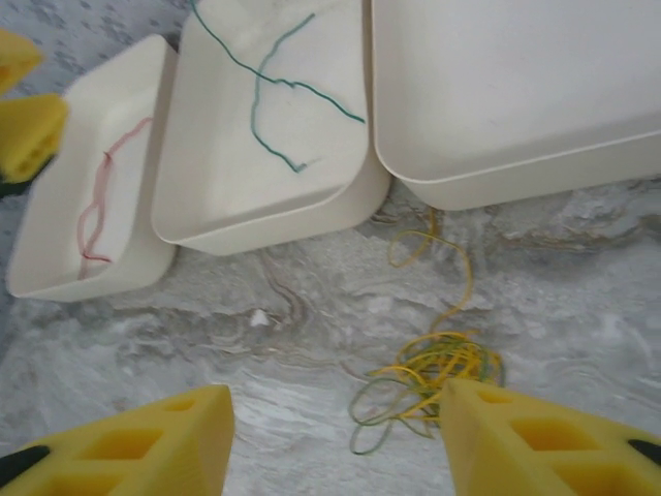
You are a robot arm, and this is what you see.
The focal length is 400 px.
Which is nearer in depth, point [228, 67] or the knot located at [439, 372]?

The knot located at [439, 372] is in front.

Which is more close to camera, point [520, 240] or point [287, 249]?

Point [520, 240], by the look of it.

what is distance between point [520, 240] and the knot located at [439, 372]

Around 0.121 m.

